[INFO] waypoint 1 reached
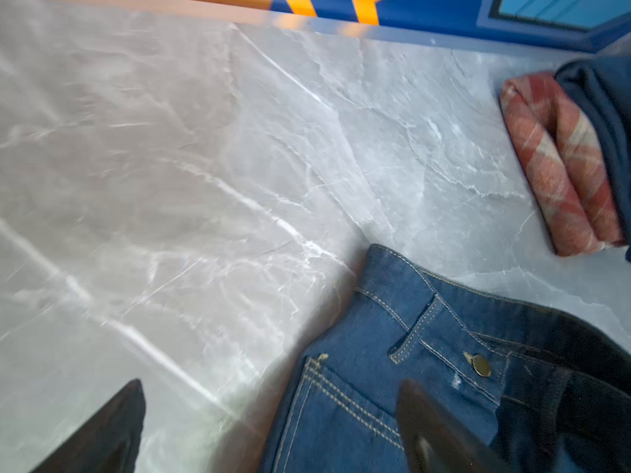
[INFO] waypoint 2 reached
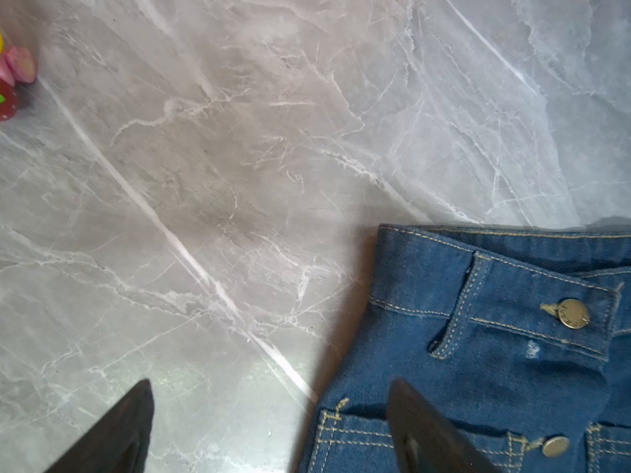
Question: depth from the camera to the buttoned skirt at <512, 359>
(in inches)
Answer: 7.5

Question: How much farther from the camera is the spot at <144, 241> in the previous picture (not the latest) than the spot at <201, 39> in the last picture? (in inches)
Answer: 1.0

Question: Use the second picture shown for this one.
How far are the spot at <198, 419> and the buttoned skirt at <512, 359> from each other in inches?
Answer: 7.4

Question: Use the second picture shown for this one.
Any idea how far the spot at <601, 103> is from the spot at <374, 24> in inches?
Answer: 6.9

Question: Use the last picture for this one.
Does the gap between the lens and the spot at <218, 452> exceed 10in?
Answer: No.

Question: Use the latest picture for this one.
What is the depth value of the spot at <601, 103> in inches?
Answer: 9.3

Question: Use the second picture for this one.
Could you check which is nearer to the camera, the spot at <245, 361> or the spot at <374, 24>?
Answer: spot at <245, 361>

